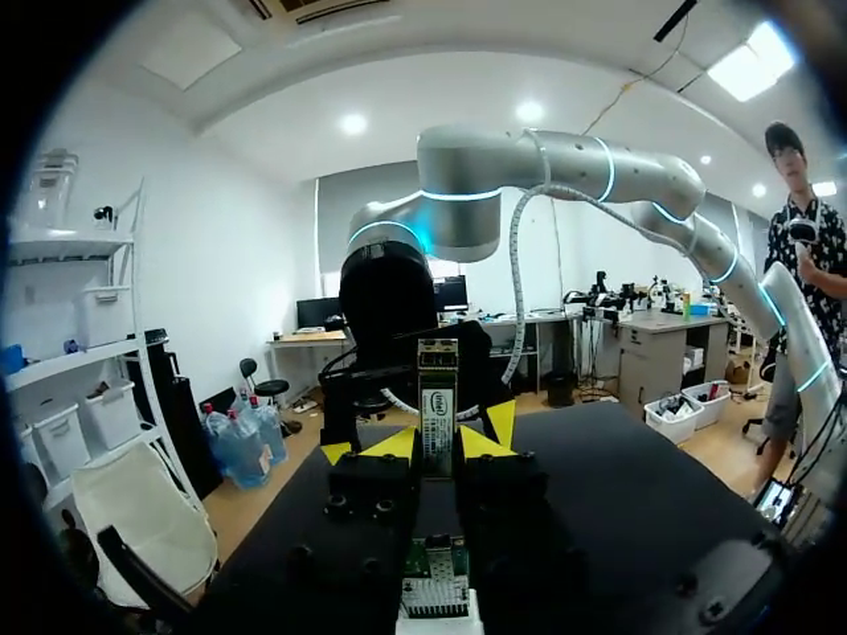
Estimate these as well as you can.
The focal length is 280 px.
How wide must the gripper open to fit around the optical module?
15 mm, roughly.

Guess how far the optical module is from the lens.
117 mm, roughly.

